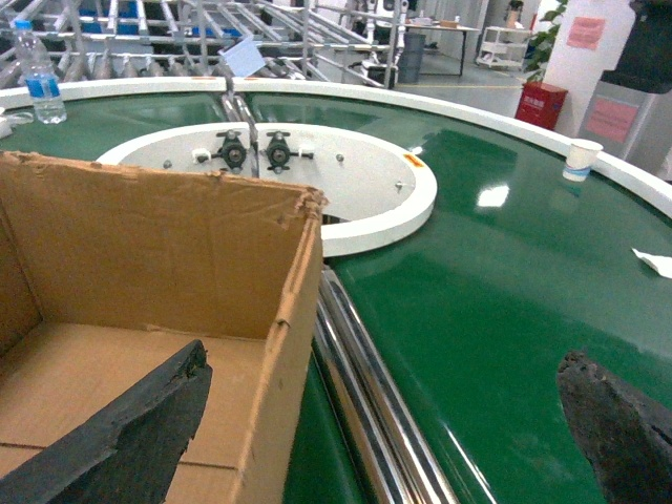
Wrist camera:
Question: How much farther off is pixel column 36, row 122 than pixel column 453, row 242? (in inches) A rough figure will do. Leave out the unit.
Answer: 12

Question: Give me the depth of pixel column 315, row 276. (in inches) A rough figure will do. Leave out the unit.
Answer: 13

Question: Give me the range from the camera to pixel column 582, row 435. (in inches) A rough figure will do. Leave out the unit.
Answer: 4

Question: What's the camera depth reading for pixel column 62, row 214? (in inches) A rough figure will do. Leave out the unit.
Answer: 15

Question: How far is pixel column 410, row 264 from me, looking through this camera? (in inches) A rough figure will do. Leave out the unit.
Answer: 26

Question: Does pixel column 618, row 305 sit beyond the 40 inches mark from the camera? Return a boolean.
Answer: False

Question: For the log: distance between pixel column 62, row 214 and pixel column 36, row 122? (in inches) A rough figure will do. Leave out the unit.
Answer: 34

